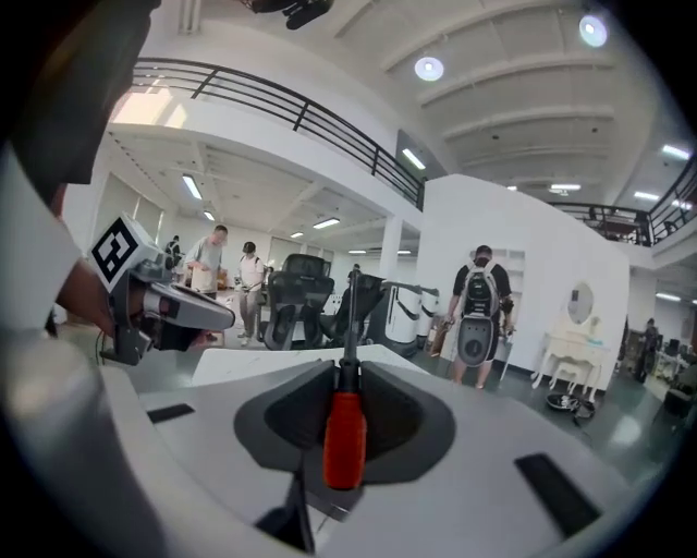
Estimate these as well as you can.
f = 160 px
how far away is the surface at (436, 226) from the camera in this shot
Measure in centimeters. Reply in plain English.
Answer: The camera is separated from the surface at (436, 226) by 308 cm.
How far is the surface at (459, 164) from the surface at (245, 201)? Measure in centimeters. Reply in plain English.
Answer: From the surface at (459, 164) to the surface at (245, 201) it is 698 cm.
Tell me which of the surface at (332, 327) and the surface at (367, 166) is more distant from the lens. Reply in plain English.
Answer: Between the surface at (332, 327) and the surface at (367, 166), the one lying at greater depth is the surface at (367, 166).
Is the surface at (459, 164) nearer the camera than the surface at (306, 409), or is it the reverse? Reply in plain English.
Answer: In this photo, of the surface at (459, 164) and the surface at (306, 409), the one closer to the camera is the surface at (306, 409).
